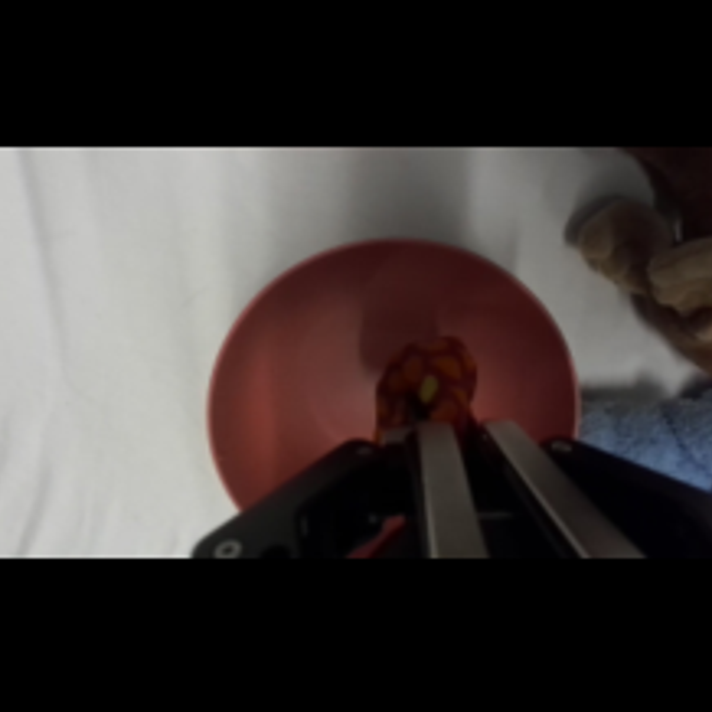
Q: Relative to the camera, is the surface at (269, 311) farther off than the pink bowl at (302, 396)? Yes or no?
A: no
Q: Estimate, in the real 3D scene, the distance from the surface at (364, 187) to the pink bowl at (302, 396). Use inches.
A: Somewhere around 4.8 in.
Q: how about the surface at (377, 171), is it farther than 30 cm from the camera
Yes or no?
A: no
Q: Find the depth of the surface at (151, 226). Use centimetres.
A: About 21.6 cm.
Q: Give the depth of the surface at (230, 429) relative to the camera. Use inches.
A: The camera is 7.6 in from the surface at (230, 429).
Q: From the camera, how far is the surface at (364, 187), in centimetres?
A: It's 21.1 cm away.
